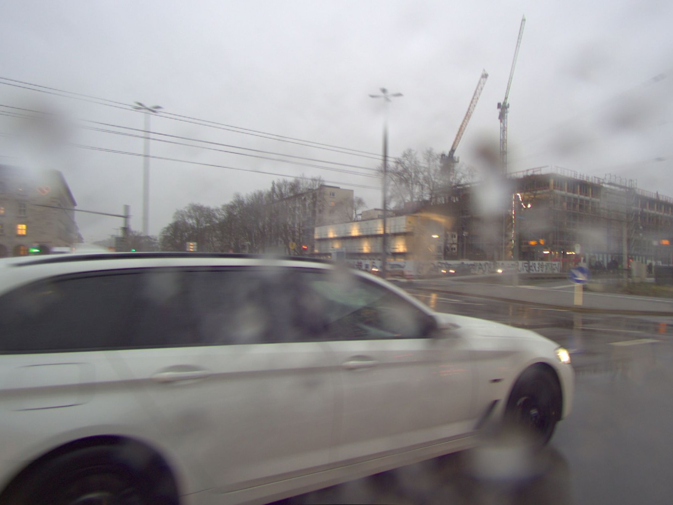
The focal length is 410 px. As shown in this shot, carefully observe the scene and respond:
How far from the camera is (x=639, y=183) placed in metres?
12.5

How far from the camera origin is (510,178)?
233 ft

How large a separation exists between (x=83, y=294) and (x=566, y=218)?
14813 millimetres

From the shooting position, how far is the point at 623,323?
12751 mm

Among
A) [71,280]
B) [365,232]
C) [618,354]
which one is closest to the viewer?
[71,280]

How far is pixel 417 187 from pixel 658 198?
18.5 m

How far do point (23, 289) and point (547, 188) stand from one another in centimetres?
1515

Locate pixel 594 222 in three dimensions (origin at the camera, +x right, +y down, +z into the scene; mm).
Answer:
(8477, -934, 13334)

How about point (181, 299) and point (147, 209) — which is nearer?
point (181, 299)

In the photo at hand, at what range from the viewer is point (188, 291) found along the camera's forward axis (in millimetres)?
2302

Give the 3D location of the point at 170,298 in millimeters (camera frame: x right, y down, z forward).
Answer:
(-885, 237, 2236)

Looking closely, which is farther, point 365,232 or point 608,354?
point 365,232

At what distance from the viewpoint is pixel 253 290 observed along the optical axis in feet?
7.86

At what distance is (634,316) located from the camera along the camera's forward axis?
41.4 feet

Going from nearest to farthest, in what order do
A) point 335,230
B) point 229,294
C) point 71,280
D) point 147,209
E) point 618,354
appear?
point 71,280
point 229,294
point 618,354
point 147,209
point 335,230

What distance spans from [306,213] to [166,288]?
4602 cm

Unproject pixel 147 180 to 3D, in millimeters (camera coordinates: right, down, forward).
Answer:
(-15766, -5801, 35281)

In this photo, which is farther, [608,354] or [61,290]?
[608,354]

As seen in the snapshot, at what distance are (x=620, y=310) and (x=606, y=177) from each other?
13.5ft

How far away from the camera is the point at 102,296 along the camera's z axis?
6.91 ft

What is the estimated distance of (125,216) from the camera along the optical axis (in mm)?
40508

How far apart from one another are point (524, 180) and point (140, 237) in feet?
201

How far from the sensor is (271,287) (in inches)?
97.6
